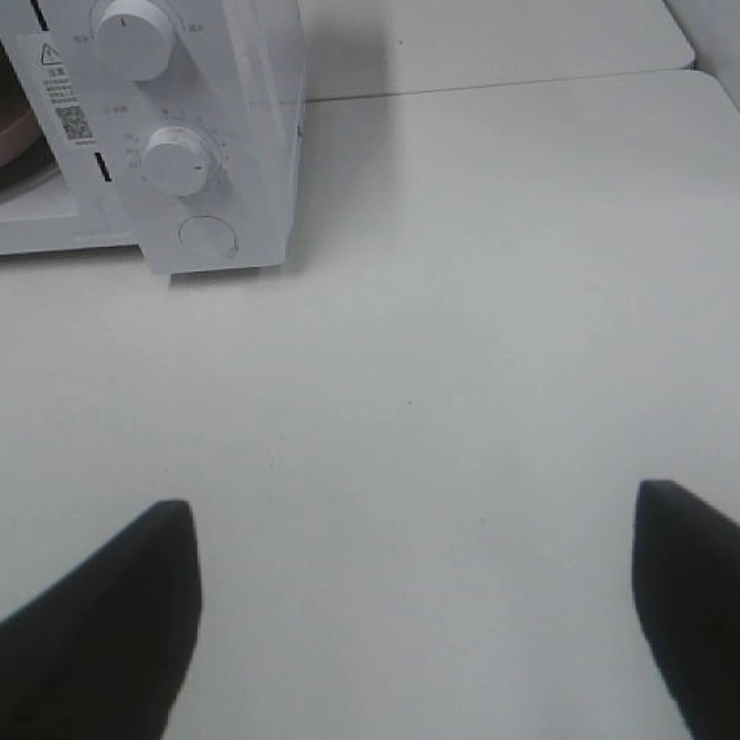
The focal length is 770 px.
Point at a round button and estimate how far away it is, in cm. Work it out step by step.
Pixel: (133, 34)
Edges: (96, 40), (174, 40)
Apparent span = 174 - 96 = 78 px
Actual span ≈ 3.8 cm
Distance = focal length · actual span / apparent span = 770 · 3.8 / 78 = 37.5 cm
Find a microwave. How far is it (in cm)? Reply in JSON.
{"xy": [79, 124], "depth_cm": 43.6}
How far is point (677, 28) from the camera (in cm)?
74.0
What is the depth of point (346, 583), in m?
0.376
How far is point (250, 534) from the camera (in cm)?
39.7
